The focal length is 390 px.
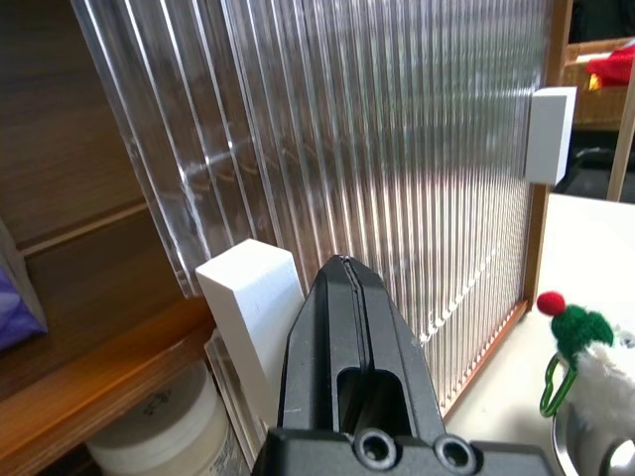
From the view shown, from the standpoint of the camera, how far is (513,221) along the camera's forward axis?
236mm

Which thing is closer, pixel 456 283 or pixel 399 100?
pixel 399 100

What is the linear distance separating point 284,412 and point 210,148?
0.065 m

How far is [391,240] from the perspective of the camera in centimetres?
15.3

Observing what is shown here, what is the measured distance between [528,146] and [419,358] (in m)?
0.210

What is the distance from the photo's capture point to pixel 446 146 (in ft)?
0.552

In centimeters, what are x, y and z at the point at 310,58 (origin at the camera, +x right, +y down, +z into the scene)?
(-0.2, -5.0, 10.8)

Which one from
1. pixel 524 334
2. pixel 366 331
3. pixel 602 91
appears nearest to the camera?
pixel 366 331

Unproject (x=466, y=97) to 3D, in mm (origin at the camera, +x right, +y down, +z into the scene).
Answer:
(65, -62, 169)

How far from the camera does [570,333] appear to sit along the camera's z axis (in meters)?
0.194

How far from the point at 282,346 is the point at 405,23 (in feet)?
0.375

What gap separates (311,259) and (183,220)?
42mm

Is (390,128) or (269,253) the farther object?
(390,128)

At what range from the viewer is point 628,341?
19.0 centimetres

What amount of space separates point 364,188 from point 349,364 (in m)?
0.080

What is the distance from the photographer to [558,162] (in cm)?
23.2

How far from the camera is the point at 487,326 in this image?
0.241 m

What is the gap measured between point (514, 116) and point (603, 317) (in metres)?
0.112

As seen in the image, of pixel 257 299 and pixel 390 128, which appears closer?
pixel 257 299

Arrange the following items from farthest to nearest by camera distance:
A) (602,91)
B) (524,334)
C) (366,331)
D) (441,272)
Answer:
(602,91), (524,334), (441,272), (366,331)

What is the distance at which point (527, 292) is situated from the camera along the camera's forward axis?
0.298m

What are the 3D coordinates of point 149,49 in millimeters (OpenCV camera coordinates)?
(-34, -39, 79)

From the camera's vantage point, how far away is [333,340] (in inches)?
2.85
